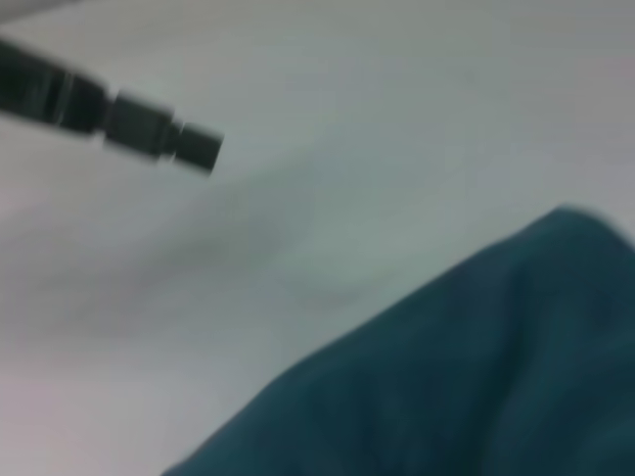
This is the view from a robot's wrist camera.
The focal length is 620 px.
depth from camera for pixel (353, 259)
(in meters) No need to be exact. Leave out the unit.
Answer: 0.35
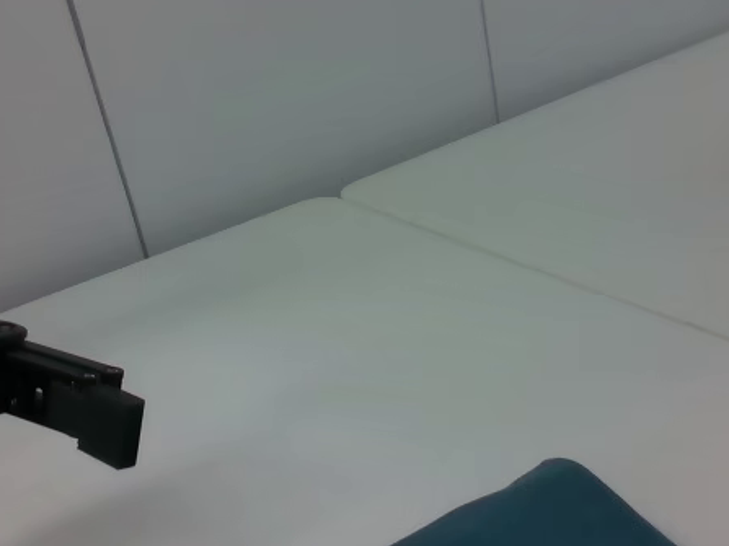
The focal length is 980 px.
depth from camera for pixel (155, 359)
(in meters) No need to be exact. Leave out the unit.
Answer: 0.65
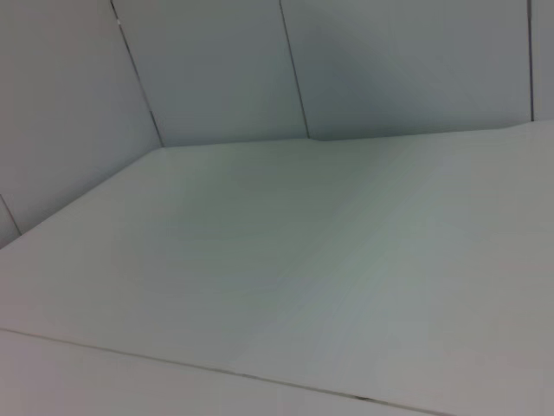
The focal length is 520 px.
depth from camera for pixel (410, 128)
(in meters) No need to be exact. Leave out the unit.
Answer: 0.91
